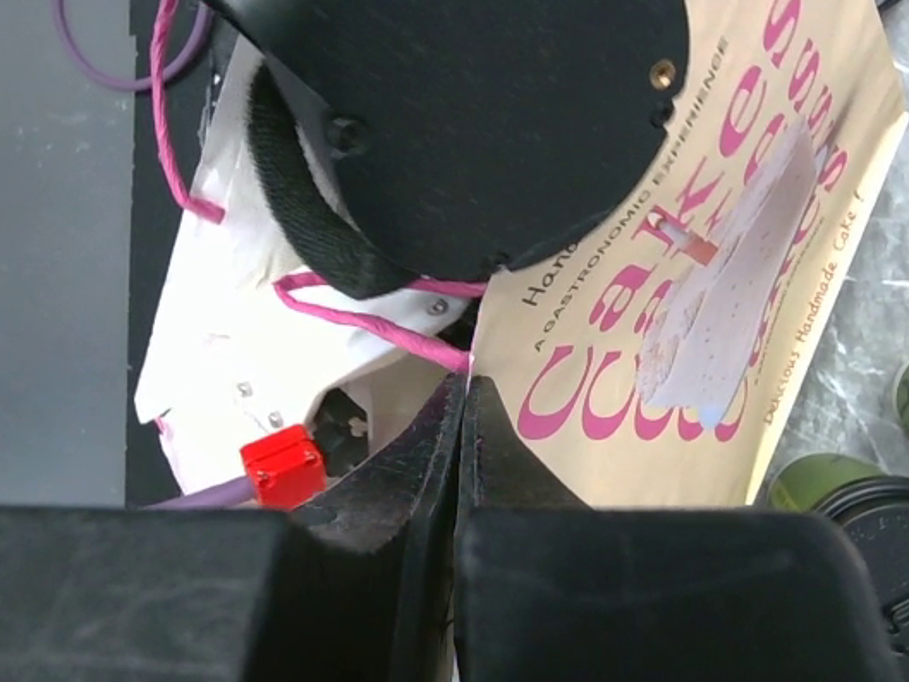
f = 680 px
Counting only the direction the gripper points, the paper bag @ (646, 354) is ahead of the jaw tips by 38 mm.
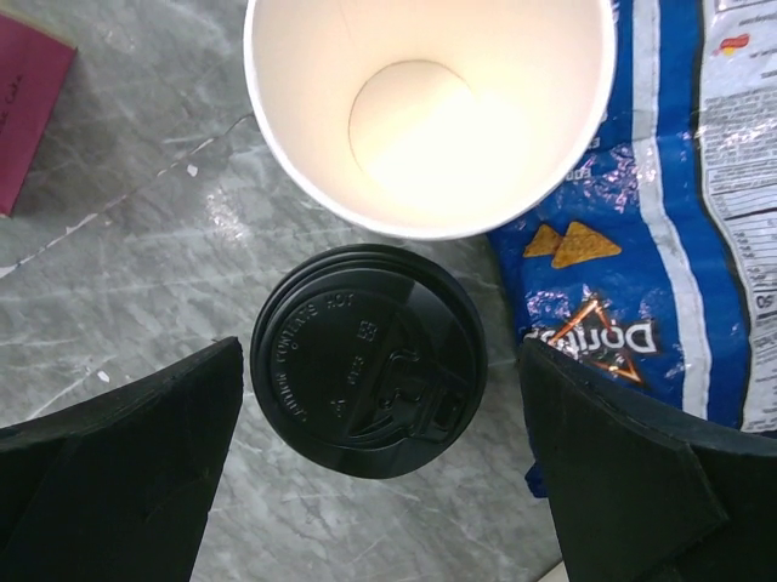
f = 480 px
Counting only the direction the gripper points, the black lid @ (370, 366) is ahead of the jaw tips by 6 mm.
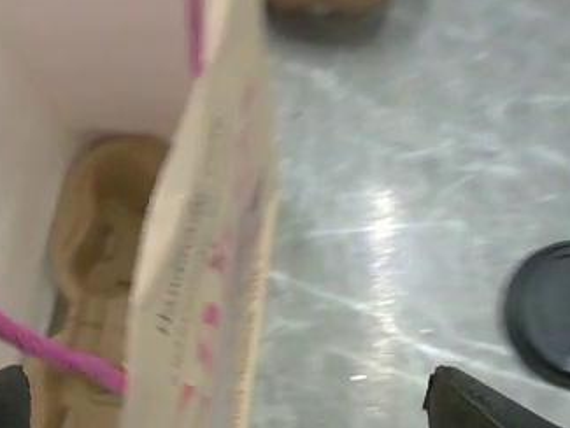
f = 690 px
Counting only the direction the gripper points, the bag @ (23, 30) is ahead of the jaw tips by 199 mm.
